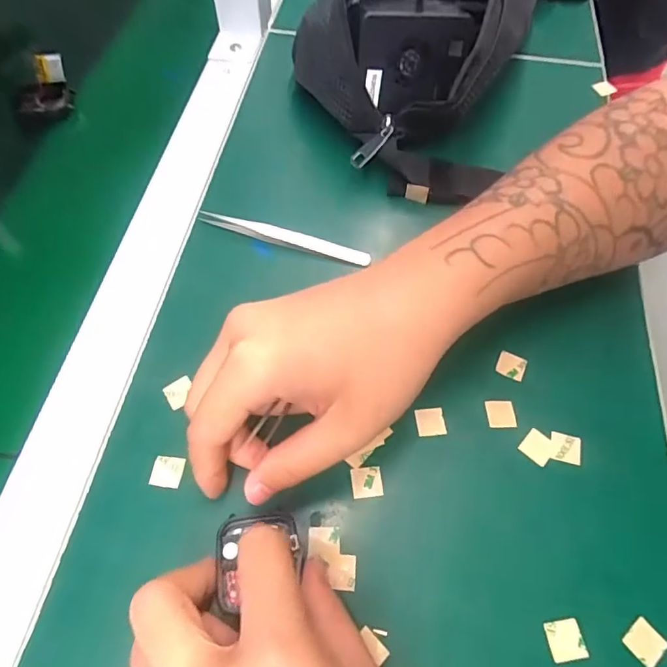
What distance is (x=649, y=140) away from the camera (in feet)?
0.879

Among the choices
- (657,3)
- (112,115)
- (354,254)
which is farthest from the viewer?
(657,3)

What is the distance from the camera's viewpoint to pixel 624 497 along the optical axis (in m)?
0.256

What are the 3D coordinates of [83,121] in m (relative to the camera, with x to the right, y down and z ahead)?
(-0.347, -0.295, 0.702)

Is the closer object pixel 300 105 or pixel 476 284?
pixel 476 284

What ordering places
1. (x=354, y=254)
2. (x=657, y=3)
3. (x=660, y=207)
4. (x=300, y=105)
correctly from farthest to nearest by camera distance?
1. (x=657, y=3)
2. (x=300, y=105)
3. (x=354, y=254)
4. (x=660, y=207)

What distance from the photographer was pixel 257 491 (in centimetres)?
22.7

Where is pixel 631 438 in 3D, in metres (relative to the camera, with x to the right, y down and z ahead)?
(0.159, 0.056, 0.269)

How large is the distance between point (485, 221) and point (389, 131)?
14.2cm

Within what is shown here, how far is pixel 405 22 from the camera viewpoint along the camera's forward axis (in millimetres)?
321

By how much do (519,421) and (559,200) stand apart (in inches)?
4.67

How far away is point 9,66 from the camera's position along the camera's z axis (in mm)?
1034

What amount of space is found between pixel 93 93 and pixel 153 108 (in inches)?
2.99

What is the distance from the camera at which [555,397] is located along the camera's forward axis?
11.22 inches

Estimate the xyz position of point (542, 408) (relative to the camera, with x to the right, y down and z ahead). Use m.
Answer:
(0.116, 0.042, 0.281)

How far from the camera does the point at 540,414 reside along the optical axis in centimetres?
28.0

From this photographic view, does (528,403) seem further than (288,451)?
Yes

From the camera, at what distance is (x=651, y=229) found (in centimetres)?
27.7

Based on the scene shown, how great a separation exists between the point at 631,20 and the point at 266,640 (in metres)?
1.042

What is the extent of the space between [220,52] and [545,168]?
0.316 meters

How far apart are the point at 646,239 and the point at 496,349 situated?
0.328 ft

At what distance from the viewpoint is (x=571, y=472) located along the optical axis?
0.264 meters

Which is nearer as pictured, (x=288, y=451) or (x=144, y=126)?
(x=288, y=451)
